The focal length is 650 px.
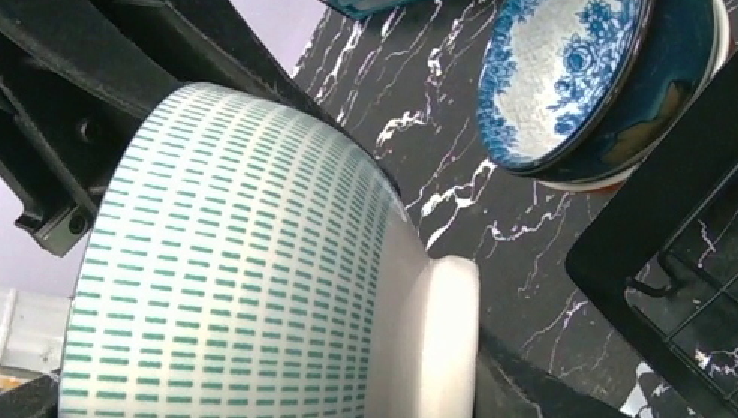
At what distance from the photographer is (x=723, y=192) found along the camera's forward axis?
321mm

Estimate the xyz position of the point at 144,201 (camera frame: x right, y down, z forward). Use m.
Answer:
(-0.031, -0.001, 0.089)

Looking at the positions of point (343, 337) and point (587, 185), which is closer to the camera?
point (343, 337)

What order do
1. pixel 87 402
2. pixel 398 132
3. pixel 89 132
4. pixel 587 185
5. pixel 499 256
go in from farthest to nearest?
pixel 398 132 → pixel 499 256 → pixel 587 185 → pixel 89 132 → pixel 87 402

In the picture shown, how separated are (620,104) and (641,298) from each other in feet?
0.390

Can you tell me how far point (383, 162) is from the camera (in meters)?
0.564

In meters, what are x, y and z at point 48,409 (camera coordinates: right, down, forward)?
(-0.039, 0.025, 0.076)

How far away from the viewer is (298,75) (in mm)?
763

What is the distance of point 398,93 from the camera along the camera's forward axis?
58.2 centimetres

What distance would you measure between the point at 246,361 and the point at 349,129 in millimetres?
553

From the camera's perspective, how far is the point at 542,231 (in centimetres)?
40.1

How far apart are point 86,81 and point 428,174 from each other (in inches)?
14.97

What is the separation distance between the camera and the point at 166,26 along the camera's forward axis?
159mm

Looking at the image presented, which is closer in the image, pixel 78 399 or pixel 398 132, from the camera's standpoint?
pixel 78 399

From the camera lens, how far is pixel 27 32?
0.139 meters

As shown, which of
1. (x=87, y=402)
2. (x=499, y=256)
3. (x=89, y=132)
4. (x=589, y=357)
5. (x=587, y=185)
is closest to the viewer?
(x=87, y=402)

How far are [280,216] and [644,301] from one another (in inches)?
11.32

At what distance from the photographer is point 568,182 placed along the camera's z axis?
0.304 metres

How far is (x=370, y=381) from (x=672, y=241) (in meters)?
0.274

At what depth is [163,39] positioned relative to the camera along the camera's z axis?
0.525ft

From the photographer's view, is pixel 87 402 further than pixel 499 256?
No

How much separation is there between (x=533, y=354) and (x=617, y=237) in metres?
0.109

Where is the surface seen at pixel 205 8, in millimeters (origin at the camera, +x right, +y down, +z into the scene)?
(-41, -50, 164)
